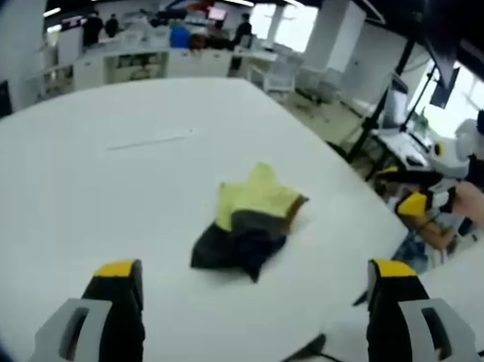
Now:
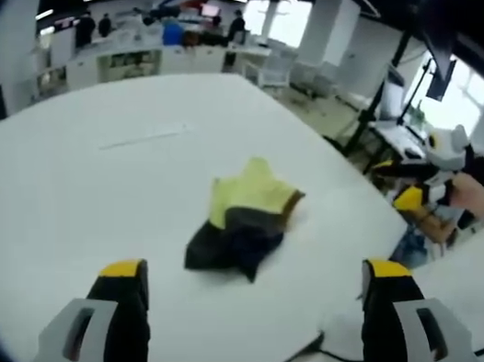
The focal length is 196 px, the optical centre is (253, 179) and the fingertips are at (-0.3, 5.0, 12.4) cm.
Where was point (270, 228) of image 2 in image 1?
[273, 231]
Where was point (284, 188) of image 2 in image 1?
[288, 193]
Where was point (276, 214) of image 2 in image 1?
[280, 218]
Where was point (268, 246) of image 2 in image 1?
[271, 249]
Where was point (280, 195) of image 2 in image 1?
[283, 199]
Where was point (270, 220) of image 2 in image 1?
[274, 223]
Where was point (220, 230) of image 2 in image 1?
[227, 232]
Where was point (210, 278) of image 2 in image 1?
[214, 277]
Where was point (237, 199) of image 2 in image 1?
[243, 203]
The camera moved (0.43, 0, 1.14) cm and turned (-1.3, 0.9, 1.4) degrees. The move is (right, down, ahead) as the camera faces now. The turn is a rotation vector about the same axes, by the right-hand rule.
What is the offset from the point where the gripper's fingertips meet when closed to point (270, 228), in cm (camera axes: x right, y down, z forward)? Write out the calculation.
Same point in image 1: (273, 231)
Lens distortion: small
Without the rotation = (273, 231) rotated by (1.3, -0.9, -1.4) degrees = (271, 226)
Parallax in y = 226 - 228 = -2 px, too small to triangulate
Depth by eye: about 27.6 cm
Right of the camera: about 2.3 cm
Down from the camera: about 7.1 cm
Offset = (right, down, depth) - fingertips = (2.3, 7.1, 27.6) - (-0.3, 5.0, 12.4) = (2.6, 2.1, 15.2) cm
If I closed now, would that point be between the fingertips? no
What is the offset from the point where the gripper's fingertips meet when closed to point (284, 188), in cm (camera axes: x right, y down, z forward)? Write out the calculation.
Same point in image 1: (288, 193)
Lens distortion: small
Without the rotation = (288, 193) rotated by (1.3, -0.9, -1.4) degrees = (285, 188)
Parallax in x = 285 - 284 = 1 px, too small to triangulate
Depth by eye: about 36.3 cm
Right of the camera = (x - centre x) * depth / focal length = (284 - 253) * 36.3 / 196 = 5.7 cm
Down from the camera = (y - centre y) * depth / focal length = (188 - 179) * 36.3 / 196 = 1.7 cm
Offset = (right, down, depth) - fingertips = (5.7, 1.7, 36.3) - (-0.3, 5.0, 12.4) = (6.0, -3.3, 23.9) cm
If I closed now, would that point be between the fingertips? no
